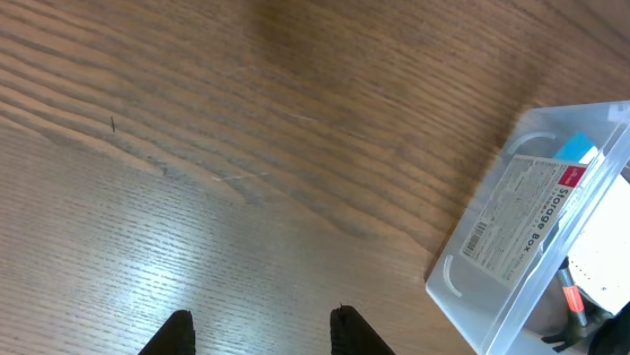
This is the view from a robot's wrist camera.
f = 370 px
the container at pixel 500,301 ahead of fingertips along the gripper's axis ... 0.09 meters
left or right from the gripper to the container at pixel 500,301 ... right
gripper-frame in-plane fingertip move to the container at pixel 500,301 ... 0.13 meters right, then 0.08 meters down
